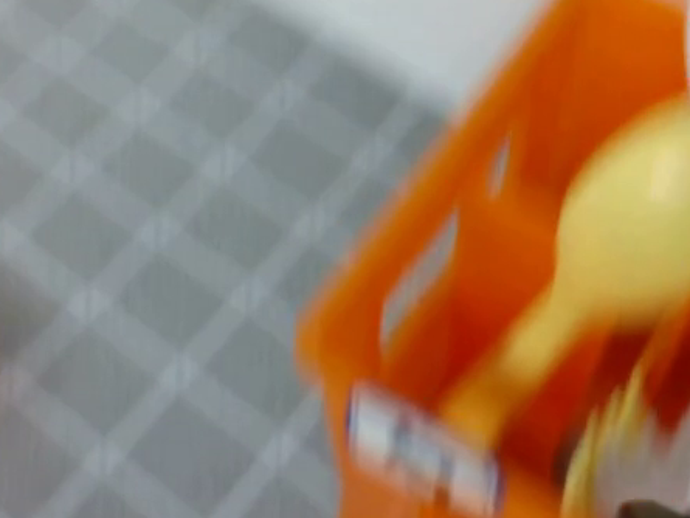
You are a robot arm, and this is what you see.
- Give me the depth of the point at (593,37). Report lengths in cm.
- In this image, the depth of the point at (593,37) is roughly 29.7 cm.
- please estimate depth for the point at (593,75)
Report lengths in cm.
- The point at (593,75) has a depth from the camera of 30.5 cm.
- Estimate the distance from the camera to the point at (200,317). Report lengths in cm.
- The distance from the camera to the point at (200,317) is 36.8 cm.
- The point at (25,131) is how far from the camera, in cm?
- The scene depth at the point at (25,131) is 41.6 cm.
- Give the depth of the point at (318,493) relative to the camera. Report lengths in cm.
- The distance between the lens and the point at (318,493) is 33.1 cm.
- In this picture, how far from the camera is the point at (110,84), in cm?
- The camera is separated from the point at (110,84) by 42.5 cm.
